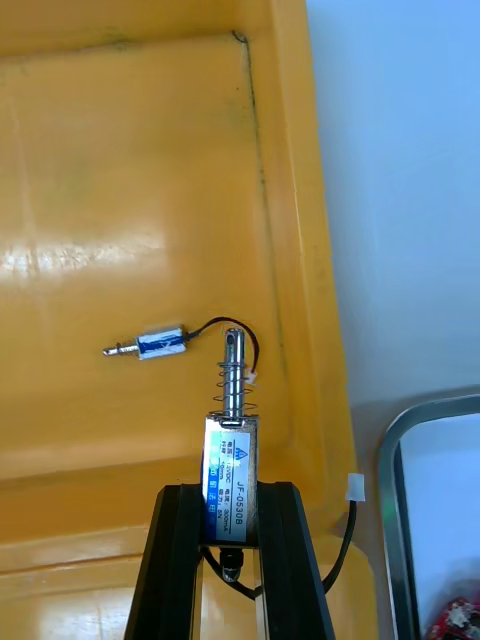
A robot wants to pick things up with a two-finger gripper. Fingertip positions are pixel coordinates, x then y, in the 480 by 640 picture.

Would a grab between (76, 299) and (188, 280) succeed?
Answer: No

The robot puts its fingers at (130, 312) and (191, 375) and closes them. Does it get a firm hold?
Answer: Yes

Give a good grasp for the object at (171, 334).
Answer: [[156, 312], [168, 369]]

